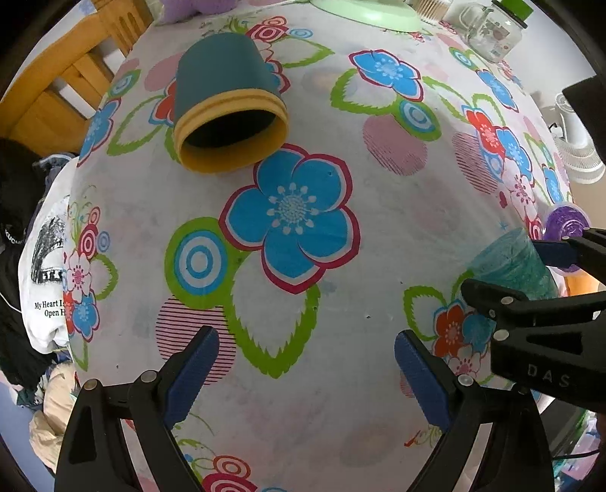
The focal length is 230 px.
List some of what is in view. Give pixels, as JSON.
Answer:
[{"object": "green-lidded jar", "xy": [508, 22]}, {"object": "white fan", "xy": [579, 151]}, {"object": "cup", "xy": [511, 265]}, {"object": "wooden chair", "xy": [68, 76]}, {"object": "green dish", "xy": [367, 14]}]

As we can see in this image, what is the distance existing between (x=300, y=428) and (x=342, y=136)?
207 millimetres

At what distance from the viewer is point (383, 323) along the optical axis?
13.9cm

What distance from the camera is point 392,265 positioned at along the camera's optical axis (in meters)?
0.143

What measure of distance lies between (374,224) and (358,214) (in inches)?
0.47

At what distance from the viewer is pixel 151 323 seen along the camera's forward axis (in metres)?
0.129

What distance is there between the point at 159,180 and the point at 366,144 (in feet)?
0.501

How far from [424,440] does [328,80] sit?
1.038 ft

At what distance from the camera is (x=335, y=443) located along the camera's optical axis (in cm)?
13.1

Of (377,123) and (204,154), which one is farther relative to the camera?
(377,123)

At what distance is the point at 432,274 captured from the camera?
5.68 inches

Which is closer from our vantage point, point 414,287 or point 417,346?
point 417,346

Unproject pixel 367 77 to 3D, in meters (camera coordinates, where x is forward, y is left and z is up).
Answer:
(0.155, -0.056, 0.169)

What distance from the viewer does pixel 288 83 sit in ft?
0.493

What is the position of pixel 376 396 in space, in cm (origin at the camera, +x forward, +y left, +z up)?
(13.5, -4.8, -9.0)

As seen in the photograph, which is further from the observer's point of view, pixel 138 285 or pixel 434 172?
pixel 434 172

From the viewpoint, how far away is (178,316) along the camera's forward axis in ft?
0.432

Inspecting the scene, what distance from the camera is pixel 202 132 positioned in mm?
129
